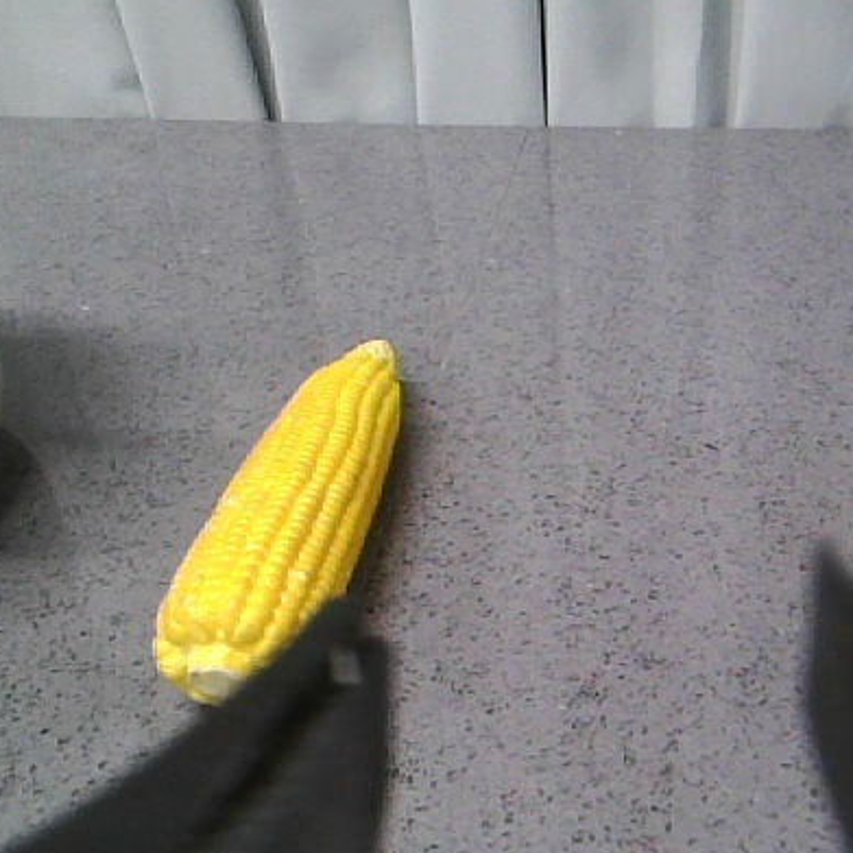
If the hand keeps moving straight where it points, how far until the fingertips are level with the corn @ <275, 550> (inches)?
7.5 in
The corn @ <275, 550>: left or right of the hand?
left
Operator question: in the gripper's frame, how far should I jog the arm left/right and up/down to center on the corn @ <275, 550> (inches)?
left by 3.7 in; down by 3.8 in
